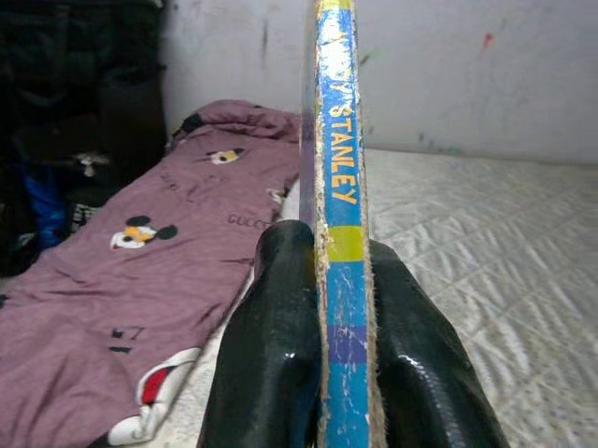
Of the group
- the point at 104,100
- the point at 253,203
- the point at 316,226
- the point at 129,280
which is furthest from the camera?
the point at 104,100

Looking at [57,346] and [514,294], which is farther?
[514,294]

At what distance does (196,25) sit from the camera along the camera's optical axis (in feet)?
4.20

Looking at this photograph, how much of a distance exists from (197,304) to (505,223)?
73.3cm

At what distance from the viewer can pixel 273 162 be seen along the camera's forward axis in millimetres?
1127

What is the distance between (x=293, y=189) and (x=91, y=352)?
664mm

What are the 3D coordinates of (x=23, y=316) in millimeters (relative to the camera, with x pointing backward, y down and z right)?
(-583, 146, -426)

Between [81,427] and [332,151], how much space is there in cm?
48.4

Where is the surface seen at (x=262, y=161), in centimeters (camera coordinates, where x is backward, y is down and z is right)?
(-114.0, -18.4, -11.6)

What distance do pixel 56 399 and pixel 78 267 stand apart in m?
0.33

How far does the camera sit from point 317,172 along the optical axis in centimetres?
7.6

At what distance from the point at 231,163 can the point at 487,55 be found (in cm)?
88.6

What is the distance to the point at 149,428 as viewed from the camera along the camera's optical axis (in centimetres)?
43.4

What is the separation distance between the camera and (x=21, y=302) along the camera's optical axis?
2.016 feet

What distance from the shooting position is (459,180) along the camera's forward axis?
113.8 cm

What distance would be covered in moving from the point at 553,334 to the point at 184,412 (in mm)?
556

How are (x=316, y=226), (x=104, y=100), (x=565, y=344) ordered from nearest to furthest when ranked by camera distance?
(x=316, y=226) → (x=565, y=344) → (x=104, y=100)

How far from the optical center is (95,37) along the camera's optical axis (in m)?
0.96

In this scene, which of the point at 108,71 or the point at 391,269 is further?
the point at 108,71

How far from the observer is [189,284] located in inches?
25.93

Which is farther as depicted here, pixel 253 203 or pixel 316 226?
pixel 253 203

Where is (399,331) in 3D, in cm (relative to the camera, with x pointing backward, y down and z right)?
(-6.3, 1.8, 1.6)

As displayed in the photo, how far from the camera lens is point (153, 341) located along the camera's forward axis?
1.756 ft
